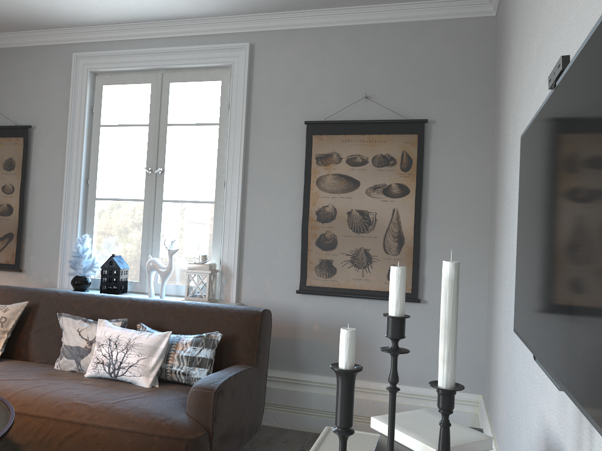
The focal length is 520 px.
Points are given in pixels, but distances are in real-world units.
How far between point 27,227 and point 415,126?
3.01 m

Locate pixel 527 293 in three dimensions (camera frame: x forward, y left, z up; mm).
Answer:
(1369, -595, -189)

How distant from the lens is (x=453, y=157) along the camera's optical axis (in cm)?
322

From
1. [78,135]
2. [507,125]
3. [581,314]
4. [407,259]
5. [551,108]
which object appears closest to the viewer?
[581,314]

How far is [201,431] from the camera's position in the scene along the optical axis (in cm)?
227

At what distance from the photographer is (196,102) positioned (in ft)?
12.3

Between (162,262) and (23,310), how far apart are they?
936 millimetres

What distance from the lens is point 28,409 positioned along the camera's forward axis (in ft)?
7.85

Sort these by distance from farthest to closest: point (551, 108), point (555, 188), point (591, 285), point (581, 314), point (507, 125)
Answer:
1. point (507, 125)
2. point (551, 108)
3. point (555, 188)
4. point (581, 314)
5. point (591, 285)

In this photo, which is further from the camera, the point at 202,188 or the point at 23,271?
the point at 23,271

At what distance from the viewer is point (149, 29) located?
379cm

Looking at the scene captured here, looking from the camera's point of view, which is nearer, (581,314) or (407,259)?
(581,314)

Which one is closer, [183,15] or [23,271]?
[183,15]

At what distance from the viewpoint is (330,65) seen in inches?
136

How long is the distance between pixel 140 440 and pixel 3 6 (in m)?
3.12

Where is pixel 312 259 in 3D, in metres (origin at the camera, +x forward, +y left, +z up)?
(3.39, -0.07, -0.25)

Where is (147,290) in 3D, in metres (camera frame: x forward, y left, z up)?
(3.77, 1.11, -0.49)

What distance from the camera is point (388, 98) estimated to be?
3.34 m

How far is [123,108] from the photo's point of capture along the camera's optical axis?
3.92m

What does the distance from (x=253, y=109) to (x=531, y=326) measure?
267cm

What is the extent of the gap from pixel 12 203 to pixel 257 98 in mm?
2110

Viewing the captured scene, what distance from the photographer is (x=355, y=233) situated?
10.9ft

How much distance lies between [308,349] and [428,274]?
911 mm
